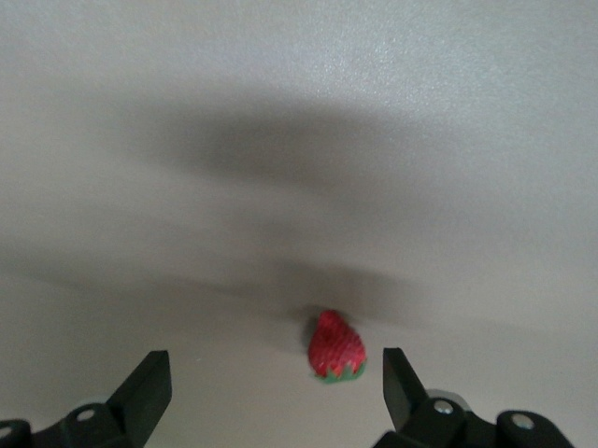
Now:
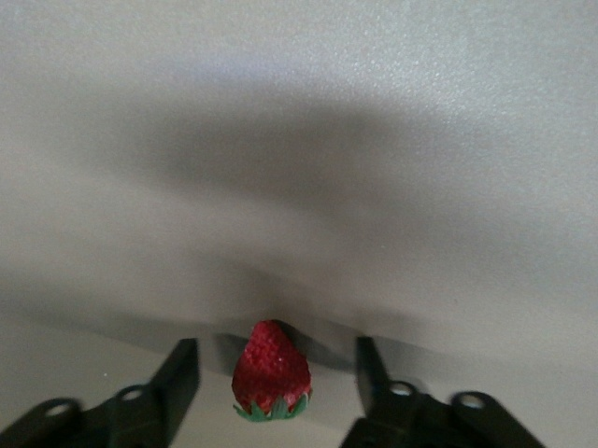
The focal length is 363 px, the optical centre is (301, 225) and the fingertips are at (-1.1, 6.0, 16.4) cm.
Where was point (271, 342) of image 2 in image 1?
[336, 326]
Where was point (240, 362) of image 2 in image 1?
[314, 342]
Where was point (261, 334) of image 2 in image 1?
[327, 320]
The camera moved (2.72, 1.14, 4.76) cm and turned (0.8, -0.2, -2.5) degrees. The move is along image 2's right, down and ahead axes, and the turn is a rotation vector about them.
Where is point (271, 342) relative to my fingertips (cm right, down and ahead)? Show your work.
Match in image 1: (336, 326)
Lens distortion: small
With the camera's turn undone = (336, 326) rotated by (-0.8, 0.2, 2.5) degrees = (333, 333)
Parallax in x = 333 - 271 = 62 px
Pixels from centre = 333 - 301 = 32 px
Depth = (focal length · move right - pixels from centre · move ahead) / parallax = (363 · 2.72 - 32 · 4.76) / 62 = (987.36 - 152.32) / 62 = 835.04 / 62 = 13.5 cm
Right of the camera = (x - centre x) · depth / focal length = (271 - 301) · 13.5 / 363 = -1.1 cm
Down from the camera = (y - centre y) · depth / focal length = (342 - 225) · 13.5 / 363 = 4.4 cm
From the fingertips = (right, down, depth) - fingertips = (-1.1, 4.4, 13.5) - (-1.1, 6.0, 16.4) = (0.0, -1.6, -2.9) cm
Would closing now pinch that exact spot? no
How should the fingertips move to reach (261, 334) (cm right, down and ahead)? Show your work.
Match in image 1: (327, 320)
Lens distortion: small
With the camera's turn undone = (327, 320) rotated by (-0.8, 0.2, 2.5) degrees = (324, 327)
Parallax in x = 324 - 261 = 63 px
Pixels from centre = 324 - 301 = 23 px
Depth = (focal length · move right - pixels from centre · move ahead) / parallax = (363 · 2.72 - 23 · 4.76) / 63 = (987.36 - 109.48) / 63 = 877.88 / 63 = 13.9 cm
Right of the camera = (x - centre x) · depth / focal length = (261 - 301) · 13.9 / 363 = -1.5 cm
Down from the camera = (y - centre y) · depth / focal length = (334 - 225) · 13.9 / 363 = 4.2 cm
From the fingertips = (right, down, depth) - fingertips = (-1.5, 4.2, 13.9) - (-1.1, 6.0, 16.4) = (-0.4, -1.8, -2.5) cm
Would closing now pinch that exact spot? no
